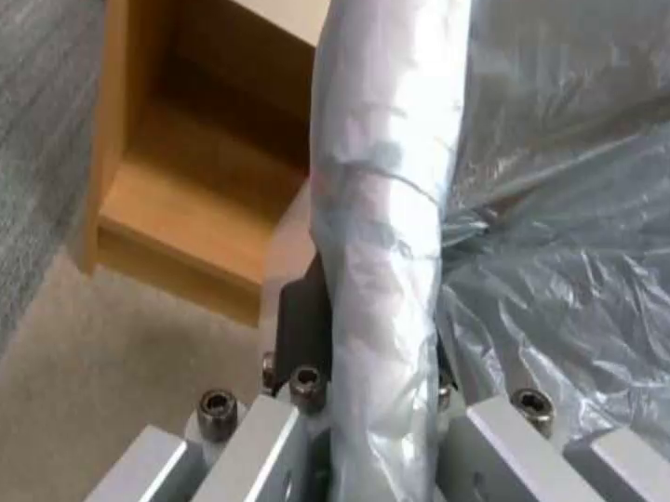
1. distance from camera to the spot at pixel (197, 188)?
roughly 52.4 cm
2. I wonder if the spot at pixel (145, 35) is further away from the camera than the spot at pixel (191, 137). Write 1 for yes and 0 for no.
0
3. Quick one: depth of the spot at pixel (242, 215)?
roughly 53.7 cm
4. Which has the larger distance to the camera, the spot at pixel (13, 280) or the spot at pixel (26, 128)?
the spot at pixel (26, 128)
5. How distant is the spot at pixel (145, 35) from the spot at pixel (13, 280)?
roughly 22.7 cm
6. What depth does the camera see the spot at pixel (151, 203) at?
roughly 47.6 cm
